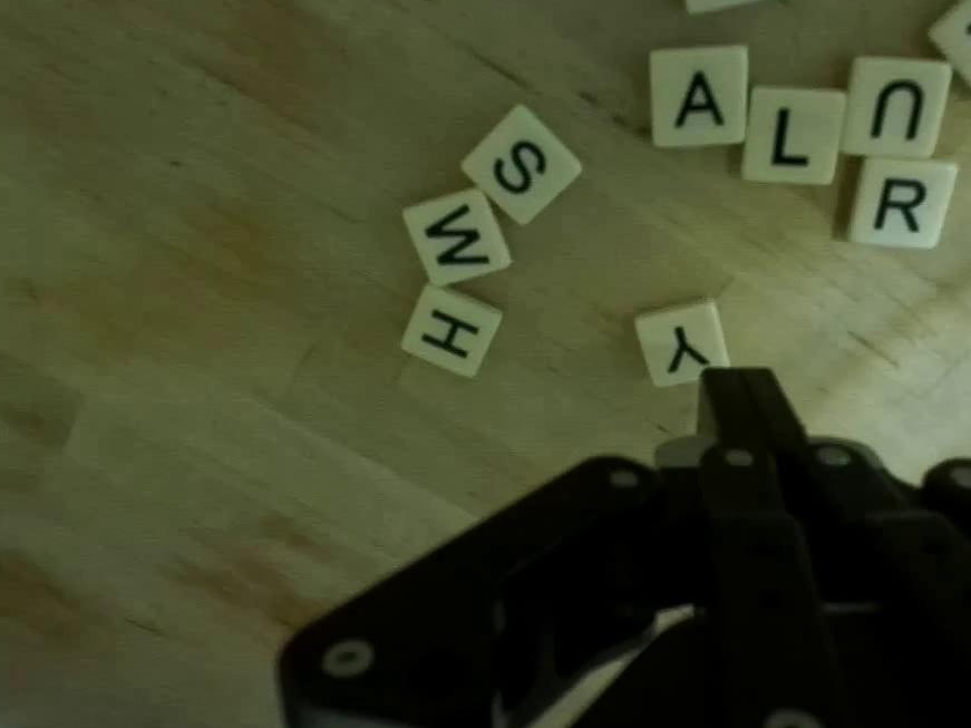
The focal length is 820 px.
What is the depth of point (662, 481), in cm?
13.0
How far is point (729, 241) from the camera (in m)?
0.180
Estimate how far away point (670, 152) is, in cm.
17.1
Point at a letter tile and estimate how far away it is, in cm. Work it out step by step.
Position in the image: (795, 136)
Edges: (787, 183), (799, 88)
Apparent size = √((799 − 787)² + (183 − 88)²) = 96 px
True size ≈ 1.9 cm
Distance = focal length × true size ÷ apparent size = 820 × 1.9 ÷ 96 = 16.2 cm
